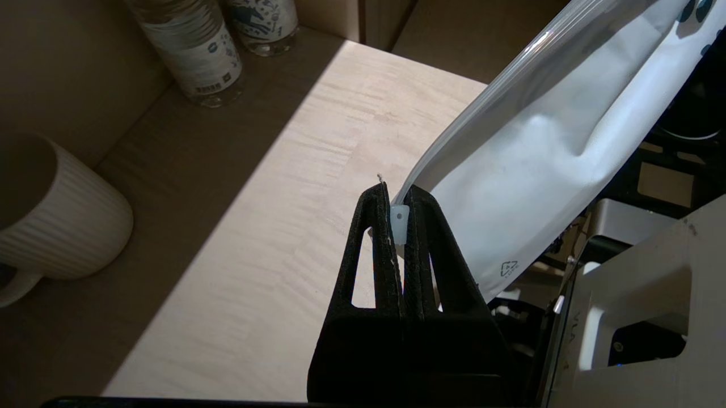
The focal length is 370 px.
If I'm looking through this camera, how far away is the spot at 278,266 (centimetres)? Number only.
31.7
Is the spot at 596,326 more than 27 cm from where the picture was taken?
yep
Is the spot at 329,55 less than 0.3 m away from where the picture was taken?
nope
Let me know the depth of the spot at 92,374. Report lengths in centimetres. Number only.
28.2
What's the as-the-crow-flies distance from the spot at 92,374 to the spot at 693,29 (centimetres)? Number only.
42.0
